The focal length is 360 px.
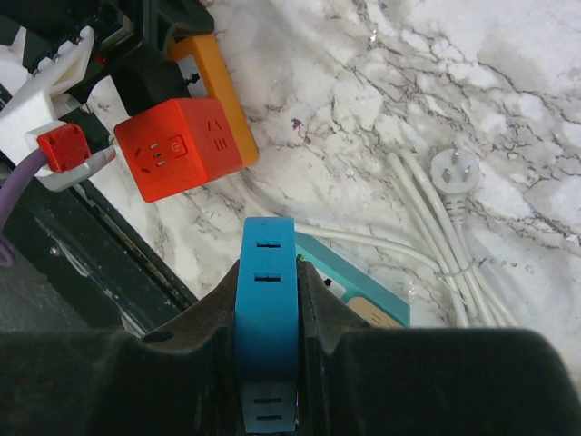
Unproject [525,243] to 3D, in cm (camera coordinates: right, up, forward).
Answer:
(18.6, -1.9, 28.2)

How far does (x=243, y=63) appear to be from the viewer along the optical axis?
0.302 m

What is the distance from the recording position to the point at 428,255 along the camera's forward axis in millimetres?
308

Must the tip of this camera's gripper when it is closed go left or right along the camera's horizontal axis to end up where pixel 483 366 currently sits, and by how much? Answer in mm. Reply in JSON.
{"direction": "right", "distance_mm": 23}

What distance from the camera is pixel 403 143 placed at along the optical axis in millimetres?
286

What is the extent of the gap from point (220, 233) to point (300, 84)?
6.34 inches

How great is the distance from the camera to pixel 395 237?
310mm

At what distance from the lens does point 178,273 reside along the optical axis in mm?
386

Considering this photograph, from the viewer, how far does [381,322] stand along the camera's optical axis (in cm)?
8.0

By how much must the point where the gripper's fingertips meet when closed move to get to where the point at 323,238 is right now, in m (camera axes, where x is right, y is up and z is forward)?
(0.034, 0.003, 0.180)

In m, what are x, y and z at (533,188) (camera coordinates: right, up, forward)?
(0.184, 0.025, 0.269)

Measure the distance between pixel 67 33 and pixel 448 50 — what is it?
248mm

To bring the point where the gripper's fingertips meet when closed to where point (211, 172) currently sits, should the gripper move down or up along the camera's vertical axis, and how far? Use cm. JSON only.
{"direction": "up", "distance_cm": 5.2}

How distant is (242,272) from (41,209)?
1.369 feet

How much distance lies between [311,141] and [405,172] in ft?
0.269

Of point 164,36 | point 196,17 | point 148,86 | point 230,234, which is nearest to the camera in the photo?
point 164,36

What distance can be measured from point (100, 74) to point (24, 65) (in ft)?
0.164

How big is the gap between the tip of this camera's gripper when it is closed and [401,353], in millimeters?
113

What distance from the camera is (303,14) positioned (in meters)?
0.278

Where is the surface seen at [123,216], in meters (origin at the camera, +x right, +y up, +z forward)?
(-0.186, 0.004, 0.388)

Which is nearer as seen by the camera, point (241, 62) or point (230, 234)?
point (241, 62)

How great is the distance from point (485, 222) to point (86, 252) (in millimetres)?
418

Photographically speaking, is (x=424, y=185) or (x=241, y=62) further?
(x=241, y=62)

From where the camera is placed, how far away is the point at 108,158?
0.192m

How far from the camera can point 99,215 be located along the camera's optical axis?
39.9 cm

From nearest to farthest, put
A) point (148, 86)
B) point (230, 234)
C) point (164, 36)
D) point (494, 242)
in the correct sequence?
1. point (164, 36)
2. point (148, 86)
3. point (494, 242)
4. point (230, 234)

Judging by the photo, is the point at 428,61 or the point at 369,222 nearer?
the point at 428,61
